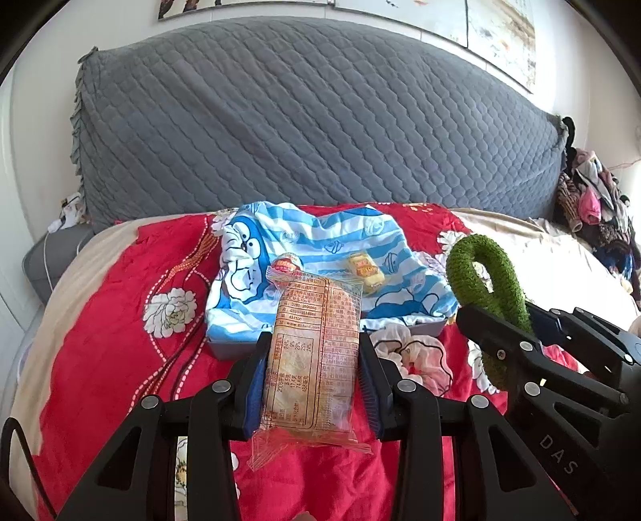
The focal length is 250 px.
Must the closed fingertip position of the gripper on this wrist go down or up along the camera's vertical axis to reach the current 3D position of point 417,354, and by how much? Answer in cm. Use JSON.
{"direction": "down", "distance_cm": 5.3}

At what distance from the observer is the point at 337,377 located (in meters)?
0.095

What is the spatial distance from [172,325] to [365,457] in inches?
11.37

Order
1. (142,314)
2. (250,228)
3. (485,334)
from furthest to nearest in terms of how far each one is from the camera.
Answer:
(250,228) → (142,314) → (485,334)

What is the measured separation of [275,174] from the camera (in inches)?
23.77

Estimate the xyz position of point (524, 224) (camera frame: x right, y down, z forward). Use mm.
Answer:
(768, -187, 663)

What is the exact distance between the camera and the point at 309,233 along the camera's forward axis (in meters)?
0.423

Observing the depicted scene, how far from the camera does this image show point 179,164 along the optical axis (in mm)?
528

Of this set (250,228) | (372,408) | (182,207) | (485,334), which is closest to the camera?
(372,408)

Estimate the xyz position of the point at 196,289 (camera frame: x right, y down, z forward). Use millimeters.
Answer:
(-185, 23, 350)

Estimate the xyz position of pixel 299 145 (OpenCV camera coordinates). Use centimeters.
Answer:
(-4.4, -33.3, 57.7)

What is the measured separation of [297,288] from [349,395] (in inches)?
2.19

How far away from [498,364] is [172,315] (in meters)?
0.365

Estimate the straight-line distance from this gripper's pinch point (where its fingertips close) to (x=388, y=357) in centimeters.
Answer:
13.9

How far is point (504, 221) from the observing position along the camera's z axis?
0.658 metres

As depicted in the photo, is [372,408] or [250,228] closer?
[372,408]

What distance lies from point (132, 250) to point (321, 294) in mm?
480

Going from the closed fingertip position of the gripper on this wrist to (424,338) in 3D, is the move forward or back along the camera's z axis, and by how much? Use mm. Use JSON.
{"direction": "forward", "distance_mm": 120}

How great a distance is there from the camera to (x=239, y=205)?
62.5cm

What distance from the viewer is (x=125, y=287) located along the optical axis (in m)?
0.322

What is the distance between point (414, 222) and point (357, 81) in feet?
1.349

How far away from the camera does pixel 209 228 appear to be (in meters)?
0.486

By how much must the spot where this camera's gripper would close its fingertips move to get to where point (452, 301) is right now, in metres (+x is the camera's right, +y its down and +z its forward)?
(0.167, -0.002, 0.140)

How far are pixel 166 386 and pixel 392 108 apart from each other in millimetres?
785

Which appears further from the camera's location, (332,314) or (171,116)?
(171,116)

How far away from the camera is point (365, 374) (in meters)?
0.091

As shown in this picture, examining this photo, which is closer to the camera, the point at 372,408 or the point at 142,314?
the point at 372,408
